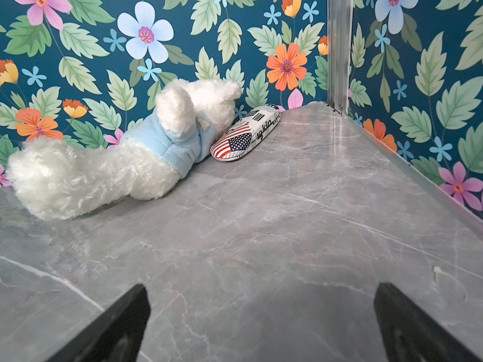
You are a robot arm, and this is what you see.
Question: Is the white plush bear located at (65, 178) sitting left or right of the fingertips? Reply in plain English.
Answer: left

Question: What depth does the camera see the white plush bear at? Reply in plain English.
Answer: 8.1 inches.

